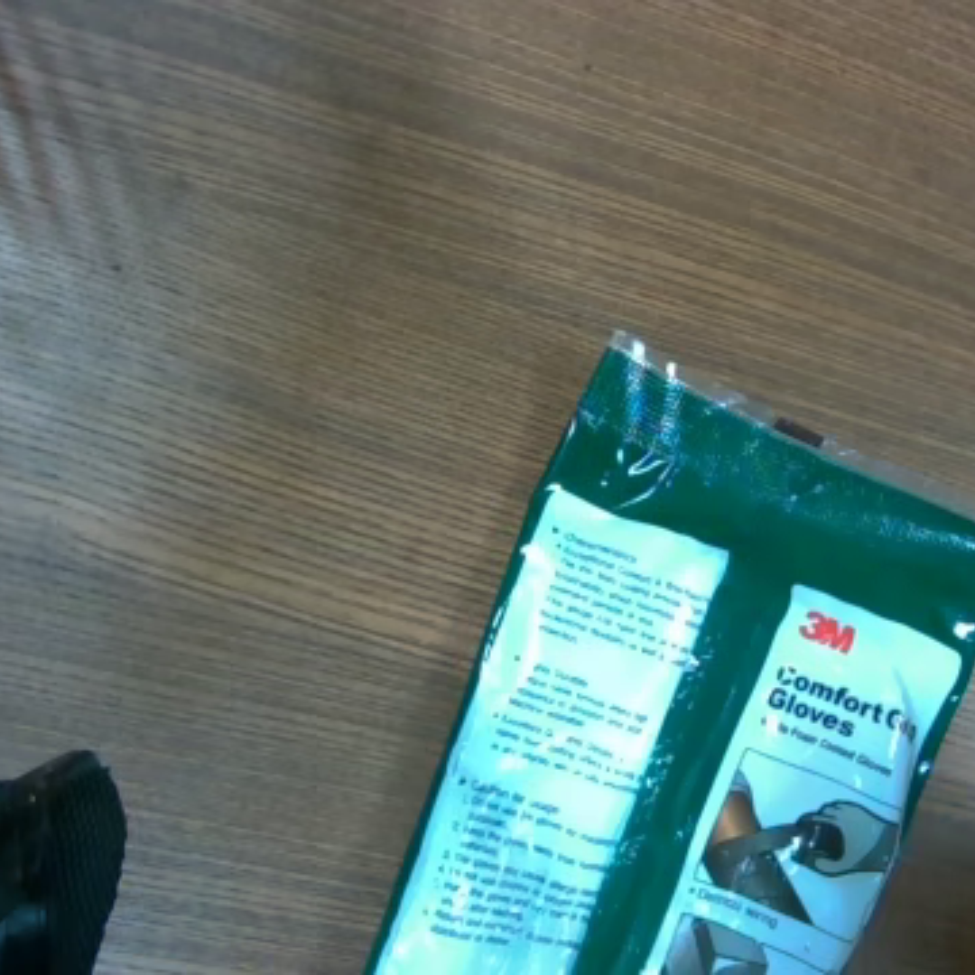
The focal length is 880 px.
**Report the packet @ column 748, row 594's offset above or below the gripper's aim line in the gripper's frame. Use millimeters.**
down 58

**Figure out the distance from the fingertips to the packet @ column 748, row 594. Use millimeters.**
150

